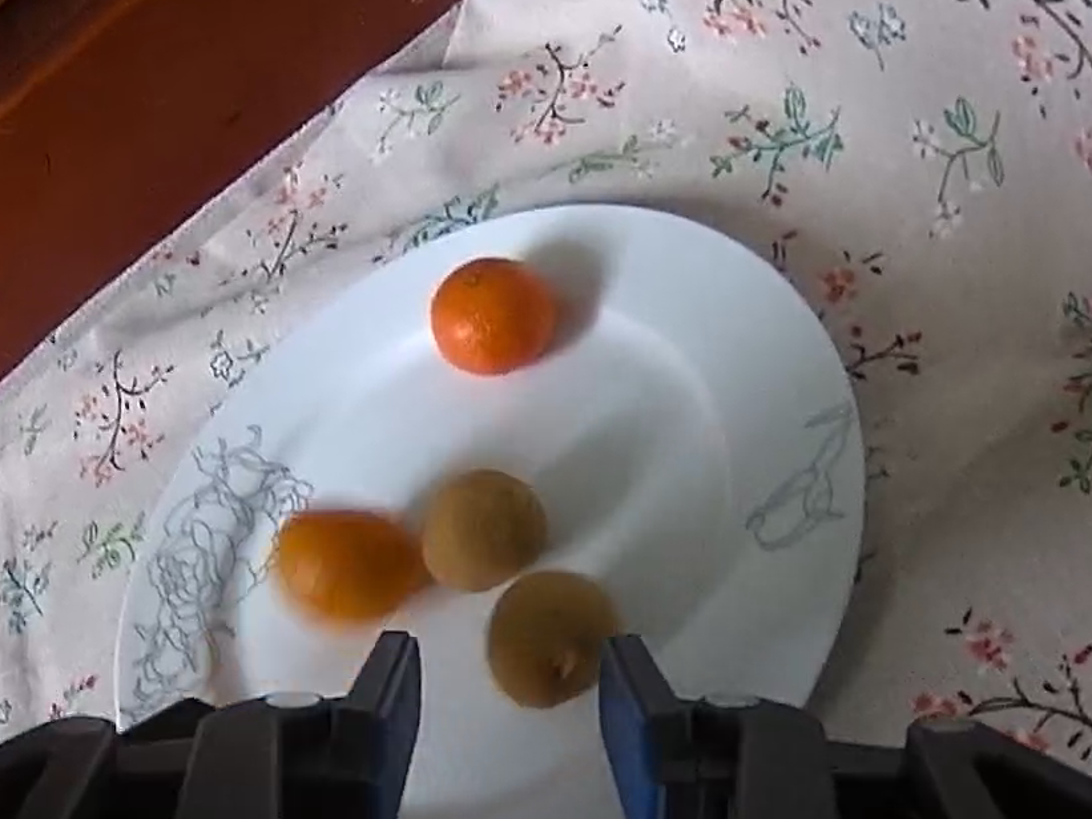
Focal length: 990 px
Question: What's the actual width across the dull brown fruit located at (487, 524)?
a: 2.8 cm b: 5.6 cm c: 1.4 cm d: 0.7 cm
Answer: a

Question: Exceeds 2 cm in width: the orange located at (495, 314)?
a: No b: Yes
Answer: b

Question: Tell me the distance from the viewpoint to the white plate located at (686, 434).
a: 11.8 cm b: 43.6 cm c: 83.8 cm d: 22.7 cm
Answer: d

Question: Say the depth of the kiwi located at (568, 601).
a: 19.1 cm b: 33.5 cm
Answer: a

